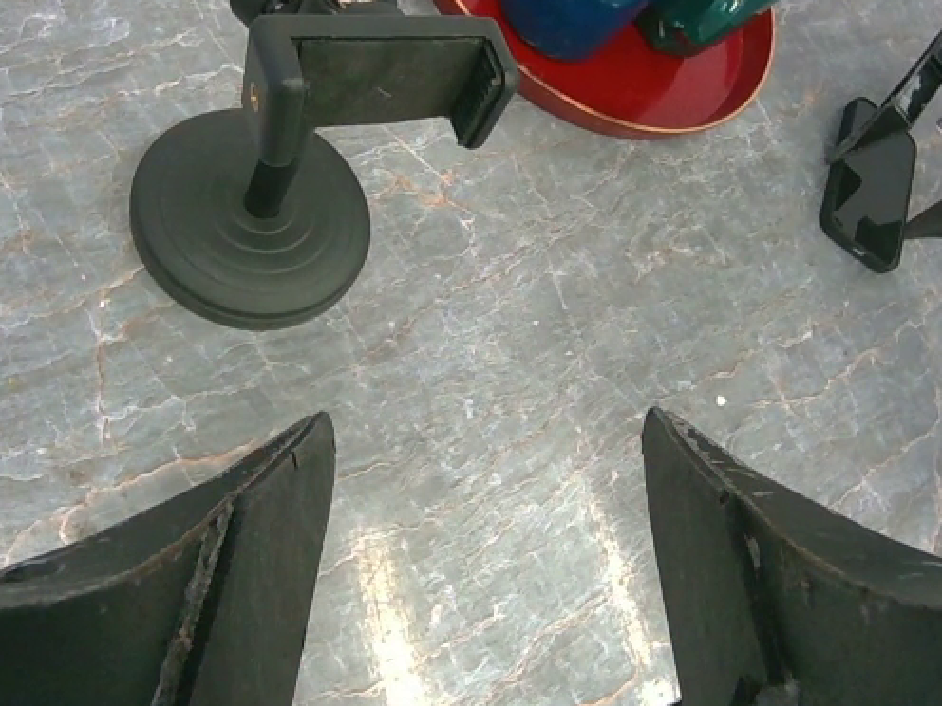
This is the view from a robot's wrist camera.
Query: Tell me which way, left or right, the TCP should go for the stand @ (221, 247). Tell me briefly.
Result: Left!
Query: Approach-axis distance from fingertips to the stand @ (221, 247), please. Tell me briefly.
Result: Roughly 16.7 cm ahead of the tips.
